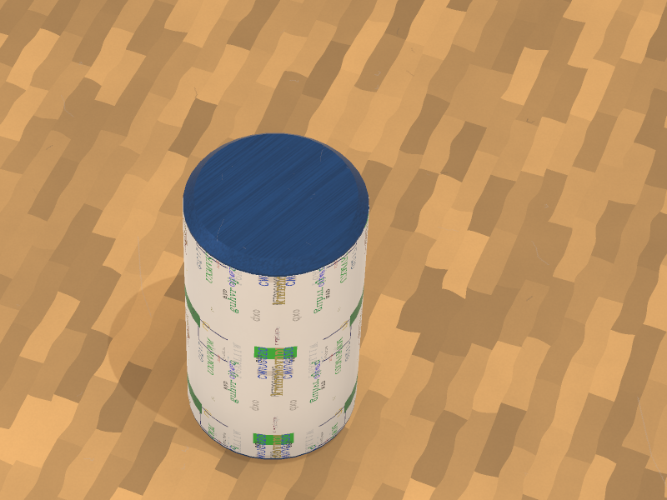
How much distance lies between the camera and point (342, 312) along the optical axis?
2.694 ft

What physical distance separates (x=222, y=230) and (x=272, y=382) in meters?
0.07

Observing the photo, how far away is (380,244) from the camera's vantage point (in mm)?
950

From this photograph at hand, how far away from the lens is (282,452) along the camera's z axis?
87.2 centimetres

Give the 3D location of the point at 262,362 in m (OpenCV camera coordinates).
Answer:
(-0.026, 0.041, 0.827)

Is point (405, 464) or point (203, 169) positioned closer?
point (203, 169)

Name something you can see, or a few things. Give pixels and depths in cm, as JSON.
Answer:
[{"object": "can", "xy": [273, 292], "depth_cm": 79.5}]

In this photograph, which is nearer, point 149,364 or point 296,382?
point 296,382

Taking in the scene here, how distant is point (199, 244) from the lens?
79.5cm

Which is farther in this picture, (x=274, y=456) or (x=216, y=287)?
(x=274, y=456)

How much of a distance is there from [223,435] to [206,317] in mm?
68

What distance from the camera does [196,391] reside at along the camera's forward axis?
0.87m

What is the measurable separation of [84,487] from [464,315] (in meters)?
0.17

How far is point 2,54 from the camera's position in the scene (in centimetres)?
101.1

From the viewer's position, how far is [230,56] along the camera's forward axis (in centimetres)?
101.5

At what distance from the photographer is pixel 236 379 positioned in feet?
2.75

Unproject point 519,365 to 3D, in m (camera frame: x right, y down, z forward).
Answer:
(0.074, 0.046, 0.913)

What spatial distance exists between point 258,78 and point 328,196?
212 mm
